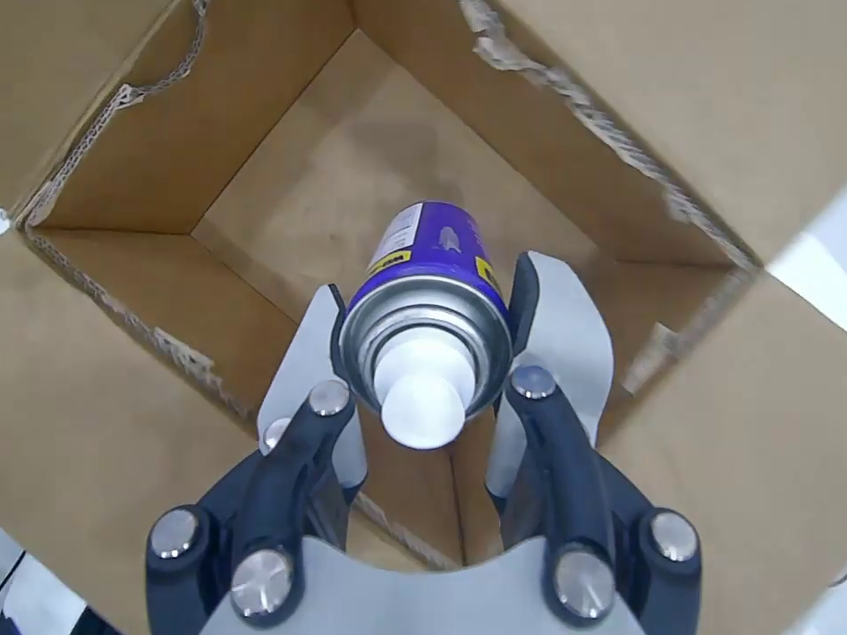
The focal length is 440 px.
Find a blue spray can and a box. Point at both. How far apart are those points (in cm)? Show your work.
Blue spray can: at (426, 339), depth ≈ 9.6 cm
Box: at (195, 41), depth ≈ 23.1 cm
Offset in the image plane ≈ 18.8 cm
Depth offset = 23.1 − 9.6 = 13.5 cm
Distance = √(offset in the image plane² + depth offset²) = √(18.8² + 13.5²) = 23.1 cm
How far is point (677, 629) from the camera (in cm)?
6.2
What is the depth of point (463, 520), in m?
0.270
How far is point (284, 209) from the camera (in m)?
0.359
